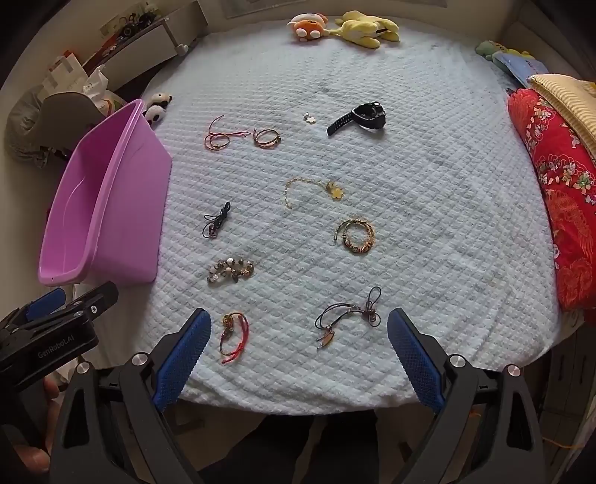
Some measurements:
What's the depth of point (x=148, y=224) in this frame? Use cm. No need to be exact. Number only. 36
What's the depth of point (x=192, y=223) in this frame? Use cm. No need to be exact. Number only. 40
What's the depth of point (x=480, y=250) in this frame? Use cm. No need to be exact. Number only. 32
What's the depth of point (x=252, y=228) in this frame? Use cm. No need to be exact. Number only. 38
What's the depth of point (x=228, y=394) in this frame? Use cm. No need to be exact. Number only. 31
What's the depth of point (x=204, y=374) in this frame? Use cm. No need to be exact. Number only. 32
